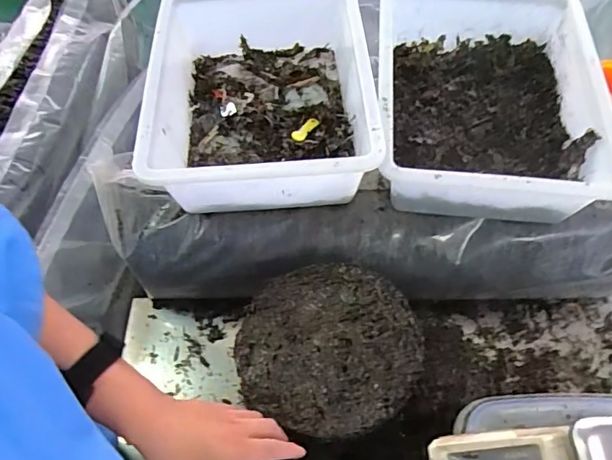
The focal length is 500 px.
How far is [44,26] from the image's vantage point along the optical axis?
0.83 meters

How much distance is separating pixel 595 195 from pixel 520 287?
0.600ft

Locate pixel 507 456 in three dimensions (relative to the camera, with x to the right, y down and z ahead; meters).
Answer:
(0.174, 0.195, 0.436)

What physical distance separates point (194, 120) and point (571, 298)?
0.61 metres

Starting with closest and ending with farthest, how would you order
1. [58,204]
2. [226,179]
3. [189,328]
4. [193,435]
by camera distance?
[193,435]
[226,179]
[58,204]
[189,328]

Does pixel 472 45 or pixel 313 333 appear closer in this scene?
pixel 313 333

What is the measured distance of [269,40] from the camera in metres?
0.77

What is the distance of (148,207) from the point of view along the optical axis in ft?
2.11

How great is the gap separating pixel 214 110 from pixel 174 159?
126 mm

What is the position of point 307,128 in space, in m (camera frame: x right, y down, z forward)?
(0.002, -0.139, 0.683)

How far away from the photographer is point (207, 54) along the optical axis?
768 millimetres

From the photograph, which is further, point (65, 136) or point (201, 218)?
point (65, 136)

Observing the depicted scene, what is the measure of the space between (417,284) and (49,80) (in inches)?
24.96

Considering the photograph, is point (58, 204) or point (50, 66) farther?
point (50, 66)

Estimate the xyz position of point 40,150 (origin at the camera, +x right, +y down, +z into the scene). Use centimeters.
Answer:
(-37.0, -11.1, 69.4)

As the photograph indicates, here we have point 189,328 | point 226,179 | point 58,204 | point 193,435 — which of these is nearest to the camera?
point 193,435

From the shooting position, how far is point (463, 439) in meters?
0.46

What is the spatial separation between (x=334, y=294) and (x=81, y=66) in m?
0.54

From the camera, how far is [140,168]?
21.29 inches

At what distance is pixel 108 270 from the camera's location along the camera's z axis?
2.344 ft

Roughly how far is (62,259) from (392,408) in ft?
1.48

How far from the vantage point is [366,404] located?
53.2cm

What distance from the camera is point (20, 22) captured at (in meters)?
0.86
